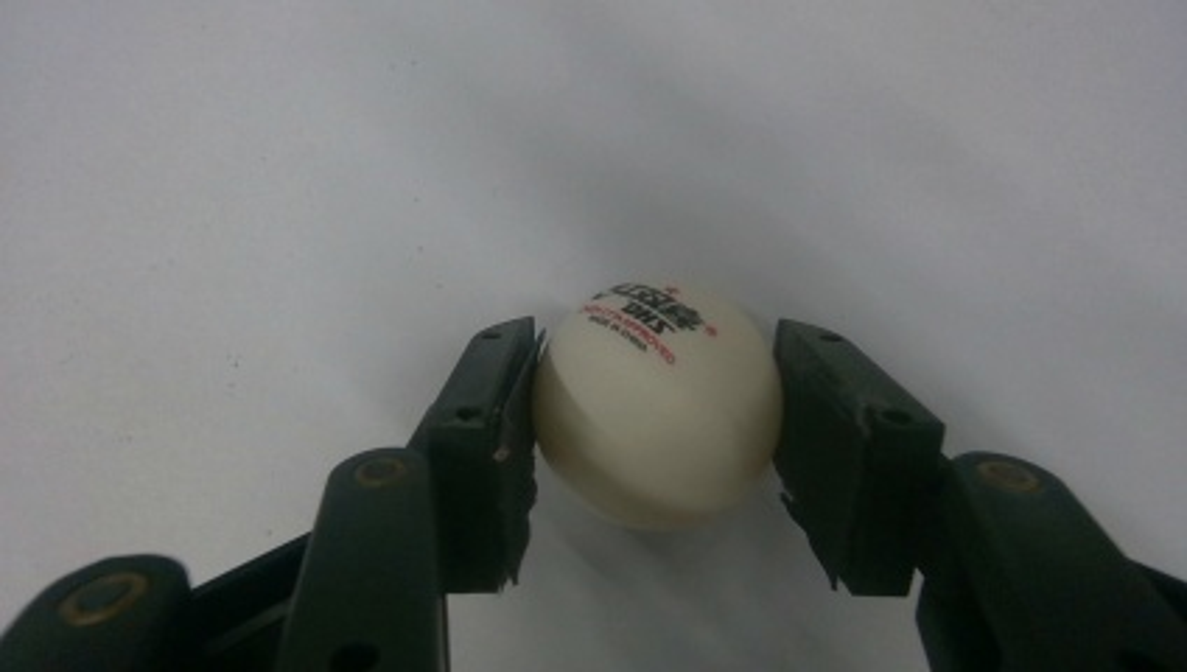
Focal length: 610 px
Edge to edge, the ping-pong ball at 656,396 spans 1.4 inches.
